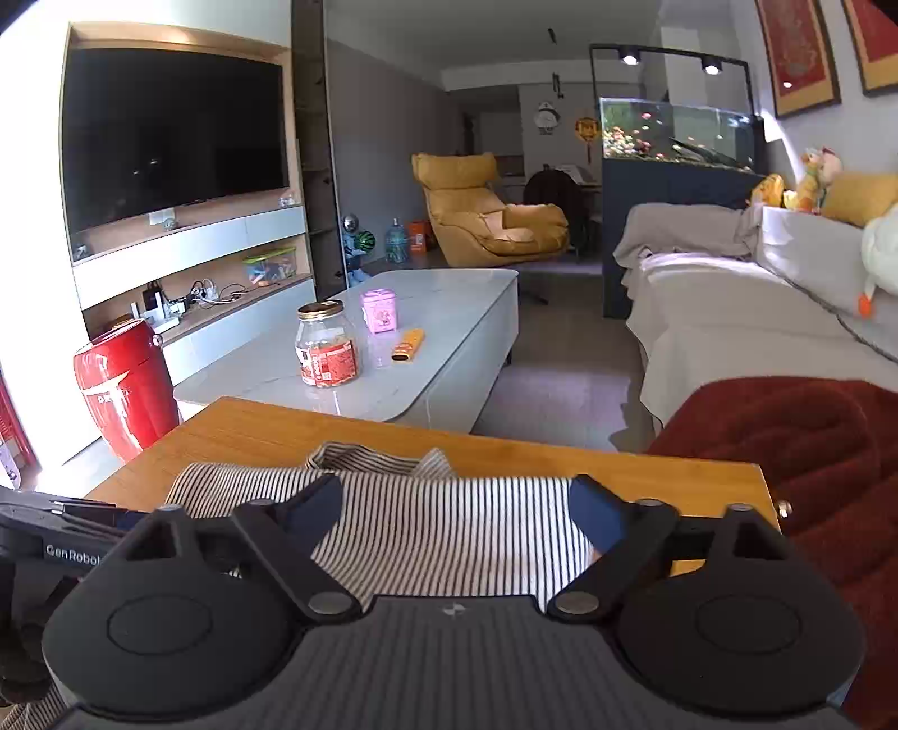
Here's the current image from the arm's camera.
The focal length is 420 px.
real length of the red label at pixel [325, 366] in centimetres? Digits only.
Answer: 10.0
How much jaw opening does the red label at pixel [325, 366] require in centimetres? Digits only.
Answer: 7.1
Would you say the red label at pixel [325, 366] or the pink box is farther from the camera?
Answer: pink box
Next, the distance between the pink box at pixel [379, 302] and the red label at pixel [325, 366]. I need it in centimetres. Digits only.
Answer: 28.7
